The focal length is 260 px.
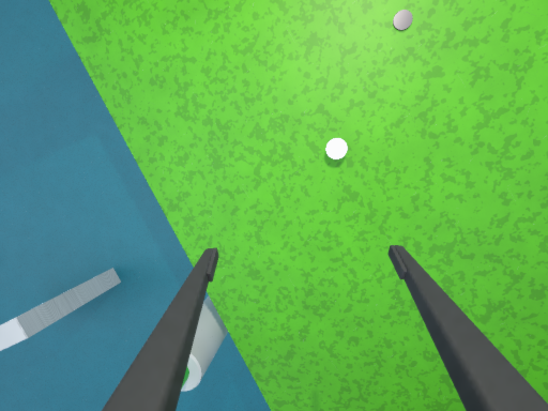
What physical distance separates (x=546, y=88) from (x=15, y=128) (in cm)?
216.0

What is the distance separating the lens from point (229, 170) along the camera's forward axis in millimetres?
411

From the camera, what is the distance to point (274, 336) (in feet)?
1.464

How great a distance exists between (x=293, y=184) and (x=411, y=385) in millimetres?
369

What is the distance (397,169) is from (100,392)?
2.261 meters

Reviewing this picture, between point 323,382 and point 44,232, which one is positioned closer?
point 323,382

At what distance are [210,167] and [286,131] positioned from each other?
133mm

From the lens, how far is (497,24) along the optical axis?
1.041 feet

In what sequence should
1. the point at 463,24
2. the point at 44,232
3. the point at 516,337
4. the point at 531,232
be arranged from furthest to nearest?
1. the point at 44,232
2. the point at 516,337
3. the point at 531,232
4. the point at 463,24

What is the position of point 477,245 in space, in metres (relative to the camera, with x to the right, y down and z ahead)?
(0.282, 0.056, 0.363)

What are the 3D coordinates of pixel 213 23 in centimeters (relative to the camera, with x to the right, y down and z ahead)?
(-8.7, -26.3, 37.8)

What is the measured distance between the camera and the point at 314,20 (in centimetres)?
35.4

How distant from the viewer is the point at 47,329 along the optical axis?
5.580 ft

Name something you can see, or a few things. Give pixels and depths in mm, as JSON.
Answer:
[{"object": "cap", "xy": [336, 148], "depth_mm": 361}, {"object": "coin", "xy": [402, 19], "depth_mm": 333}]

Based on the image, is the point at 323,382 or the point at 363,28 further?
the point at 323,382

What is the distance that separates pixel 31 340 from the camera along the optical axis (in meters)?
1.746

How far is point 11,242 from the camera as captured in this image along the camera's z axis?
5.360ft

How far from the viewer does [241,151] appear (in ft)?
1.321
